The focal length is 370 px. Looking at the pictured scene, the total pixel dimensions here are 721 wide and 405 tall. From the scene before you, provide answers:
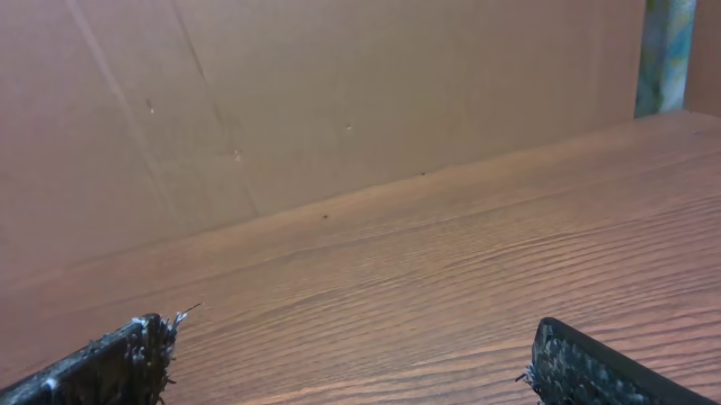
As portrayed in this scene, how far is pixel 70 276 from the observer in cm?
63.3

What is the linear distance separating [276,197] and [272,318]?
283 mm

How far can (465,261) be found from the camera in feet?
1.302

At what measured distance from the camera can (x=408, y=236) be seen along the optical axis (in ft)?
1.540

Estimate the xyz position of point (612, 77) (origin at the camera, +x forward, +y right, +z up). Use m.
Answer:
(0.579, 0.405, 0.197)

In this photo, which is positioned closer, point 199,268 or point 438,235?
point 438,235

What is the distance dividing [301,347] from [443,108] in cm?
42.2

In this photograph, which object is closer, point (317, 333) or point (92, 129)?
point (317, 333)

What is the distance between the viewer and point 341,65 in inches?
21.95

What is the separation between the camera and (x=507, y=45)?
1.817 feet

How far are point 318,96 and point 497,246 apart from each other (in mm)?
350

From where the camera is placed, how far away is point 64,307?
53.7 centimetres

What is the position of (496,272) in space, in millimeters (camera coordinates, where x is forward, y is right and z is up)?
(369, 139, -73)

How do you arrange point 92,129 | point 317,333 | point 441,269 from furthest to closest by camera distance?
1. point 92,129
2. point 441,269
3. point 317,333

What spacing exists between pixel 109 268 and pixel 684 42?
994 millimetres

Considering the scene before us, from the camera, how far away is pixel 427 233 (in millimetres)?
464

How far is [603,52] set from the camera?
1.846ft

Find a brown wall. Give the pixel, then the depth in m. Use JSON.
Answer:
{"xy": [337, 101], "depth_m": 0.579}
